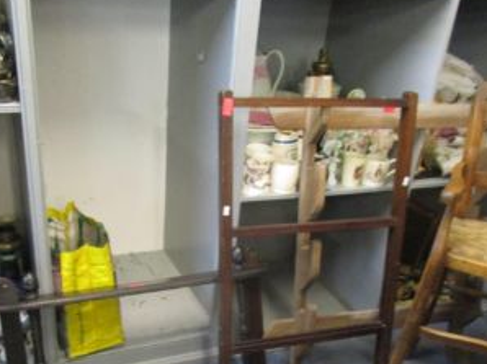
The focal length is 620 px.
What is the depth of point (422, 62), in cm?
172.3
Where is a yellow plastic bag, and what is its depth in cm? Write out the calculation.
Position in the image: (84, 278)
Edge pixels: (71, 203), (97, 351)
Span in pixels = √((97 − 71)² + (351 − 203)²) = 150 px
True span ≈ 42.5 cm
Depth = focal length × true span ÷ span in pixels = 620 × 42.5 ÷ 150 = 175.7 cm
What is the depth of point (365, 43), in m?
1.928
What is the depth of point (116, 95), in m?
2.000
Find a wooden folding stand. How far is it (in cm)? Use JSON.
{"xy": [308, 226], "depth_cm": 159.7}
